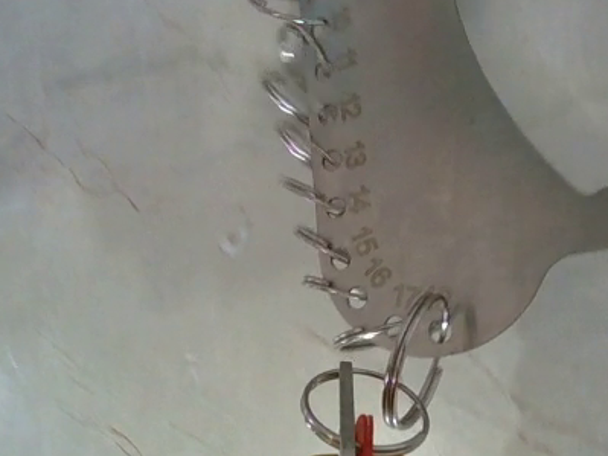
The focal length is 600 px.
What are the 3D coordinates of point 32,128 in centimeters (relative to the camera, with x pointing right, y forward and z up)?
(-9.0, 20.8, 3.3)

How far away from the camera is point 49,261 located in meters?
0.200

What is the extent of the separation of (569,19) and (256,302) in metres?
0.095

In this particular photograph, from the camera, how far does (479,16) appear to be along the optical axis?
126 mm

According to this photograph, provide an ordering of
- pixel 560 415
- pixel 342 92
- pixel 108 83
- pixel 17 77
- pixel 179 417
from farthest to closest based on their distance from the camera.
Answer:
1. pixel 17 77
2. pixel 108 83
3. pixel 179 417
4. pixel 342 92
5. pixel 560 415

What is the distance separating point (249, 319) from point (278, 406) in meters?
0.023

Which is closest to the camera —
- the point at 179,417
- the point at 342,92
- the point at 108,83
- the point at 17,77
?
the point at 342,92

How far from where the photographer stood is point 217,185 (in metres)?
0.162

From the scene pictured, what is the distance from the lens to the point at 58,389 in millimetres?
194

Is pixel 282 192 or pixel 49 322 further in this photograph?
pixel 49 322

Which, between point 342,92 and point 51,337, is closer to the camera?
point 342,92

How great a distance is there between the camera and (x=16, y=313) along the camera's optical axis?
8.19 inches

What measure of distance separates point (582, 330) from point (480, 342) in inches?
0.78

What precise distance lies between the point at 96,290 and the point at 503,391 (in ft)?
0.411

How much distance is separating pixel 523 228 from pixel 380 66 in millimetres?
48

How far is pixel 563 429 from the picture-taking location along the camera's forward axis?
0.110 meters

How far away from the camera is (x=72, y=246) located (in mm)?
194

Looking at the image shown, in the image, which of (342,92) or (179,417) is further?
(179,417)

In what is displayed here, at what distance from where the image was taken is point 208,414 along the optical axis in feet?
0.522

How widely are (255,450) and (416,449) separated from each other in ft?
0.148

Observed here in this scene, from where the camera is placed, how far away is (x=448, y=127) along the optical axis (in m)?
0.122

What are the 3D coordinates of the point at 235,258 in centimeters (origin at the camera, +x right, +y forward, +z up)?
(-1.8, 15.7, -0.8)

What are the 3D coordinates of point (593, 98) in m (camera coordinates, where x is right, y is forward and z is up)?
(0.055, 0.112, 0.025)
